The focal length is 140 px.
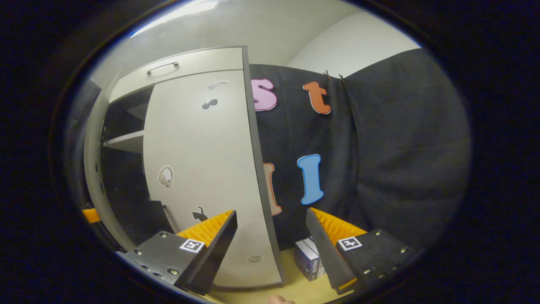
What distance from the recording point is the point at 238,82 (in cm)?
27.2

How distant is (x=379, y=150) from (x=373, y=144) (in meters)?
0.054

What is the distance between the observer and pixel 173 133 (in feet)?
0.721

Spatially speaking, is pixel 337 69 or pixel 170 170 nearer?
pixel 170 170

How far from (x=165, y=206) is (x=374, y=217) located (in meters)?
1.037

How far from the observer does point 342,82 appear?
31.56 inches

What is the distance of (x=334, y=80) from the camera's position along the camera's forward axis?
782mm

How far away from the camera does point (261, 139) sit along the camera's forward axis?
0.601 metres

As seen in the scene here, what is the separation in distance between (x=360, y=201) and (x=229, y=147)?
89.9 cm

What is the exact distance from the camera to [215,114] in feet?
0.816

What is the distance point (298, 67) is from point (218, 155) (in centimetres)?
198.7

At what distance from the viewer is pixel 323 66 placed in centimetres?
108.6

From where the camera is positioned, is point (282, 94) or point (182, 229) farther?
point (282, 94)

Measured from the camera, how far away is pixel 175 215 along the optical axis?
0.199 metres

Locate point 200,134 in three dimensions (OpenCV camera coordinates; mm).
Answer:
(-138, -44, 236)

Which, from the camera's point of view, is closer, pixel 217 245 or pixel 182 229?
pixel 217 245

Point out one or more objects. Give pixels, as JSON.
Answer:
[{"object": "small box", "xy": [309, 259]}, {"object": "tabletop", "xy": [291, 278]}]

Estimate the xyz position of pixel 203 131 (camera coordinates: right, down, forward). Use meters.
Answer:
(-0.131, -0.051, 0.239)
